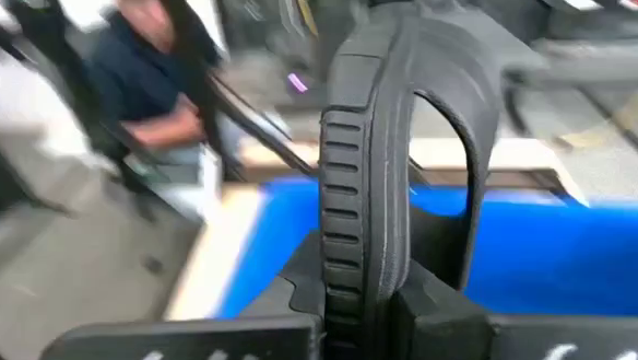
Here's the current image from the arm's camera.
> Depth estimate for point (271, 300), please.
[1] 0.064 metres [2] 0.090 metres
[1]
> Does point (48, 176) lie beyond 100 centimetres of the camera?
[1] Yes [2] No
[1]
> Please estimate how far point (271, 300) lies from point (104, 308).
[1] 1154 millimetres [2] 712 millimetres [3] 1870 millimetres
[3]
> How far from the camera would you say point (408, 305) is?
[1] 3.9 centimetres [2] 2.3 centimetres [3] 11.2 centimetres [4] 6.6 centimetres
[4]
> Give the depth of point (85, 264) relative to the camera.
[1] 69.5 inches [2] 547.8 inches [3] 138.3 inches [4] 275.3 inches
[1]
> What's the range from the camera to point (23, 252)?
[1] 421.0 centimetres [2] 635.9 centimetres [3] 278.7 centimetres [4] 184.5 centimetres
[4]
